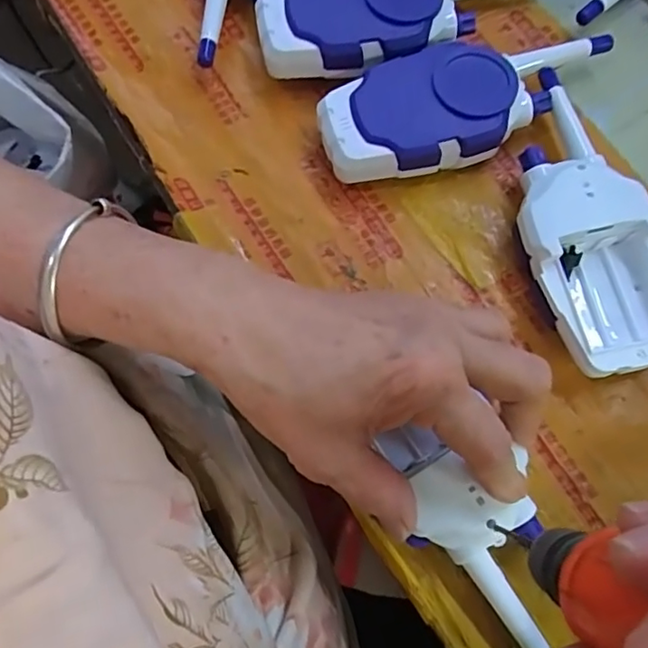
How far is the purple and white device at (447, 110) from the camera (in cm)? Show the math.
Endpoints: (321, 99), (612, 49)
Real span ≈ 16.3 cm
Span in the image = √((612 - 321)² + (99 - 49)²) = 295 px
Focal length ≈ 580 px
Distance = focal length × real span / span in the image = 580 × 16.3 / 295 = 32.0 cm
